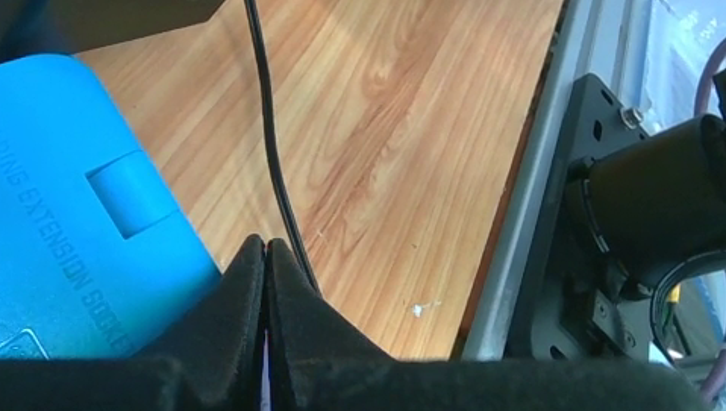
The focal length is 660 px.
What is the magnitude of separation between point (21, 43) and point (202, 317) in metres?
0.064

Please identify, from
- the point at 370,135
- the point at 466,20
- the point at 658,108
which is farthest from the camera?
the point at 658,108

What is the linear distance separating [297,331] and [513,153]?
234 mm

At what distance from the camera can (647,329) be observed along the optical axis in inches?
12.49

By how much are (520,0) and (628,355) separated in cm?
19.8

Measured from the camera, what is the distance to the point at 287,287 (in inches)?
4.43

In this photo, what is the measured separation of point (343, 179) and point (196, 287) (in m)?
0.113

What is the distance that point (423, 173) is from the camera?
0.260 meters

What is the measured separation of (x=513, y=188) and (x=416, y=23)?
0.087 m

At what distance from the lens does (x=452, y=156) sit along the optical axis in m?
0.278

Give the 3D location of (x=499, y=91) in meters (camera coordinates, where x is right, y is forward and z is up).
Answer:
(0.064, 0.324, 0.055)

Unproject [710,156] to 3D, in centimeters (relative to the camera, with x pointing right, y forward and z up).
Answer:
(13.2, 27.1, 1.9)

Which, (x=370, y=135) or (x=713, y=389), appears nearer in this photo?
(x=370, y=135)

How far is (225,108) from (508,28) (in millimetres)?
204

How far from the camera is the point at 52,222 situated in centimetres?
10.7

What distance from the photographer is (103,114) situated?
121 millimetres

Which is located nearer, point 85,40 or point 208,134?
point 85,40

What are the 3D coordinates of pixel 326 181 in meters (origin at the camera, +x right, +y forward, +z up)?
(-0.013, 0.223, 0.008)

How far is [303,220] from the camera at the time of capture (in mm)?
210

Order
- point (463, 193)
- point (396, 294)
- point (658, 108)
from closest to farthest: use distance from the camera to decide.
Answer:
point (396, 294) < point (463, 193) < point (658, 108)

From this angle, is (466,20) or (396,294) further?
(466,20)

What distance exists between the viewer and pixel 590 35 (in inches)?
16.82

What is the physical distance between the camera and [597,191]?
303 millimetres
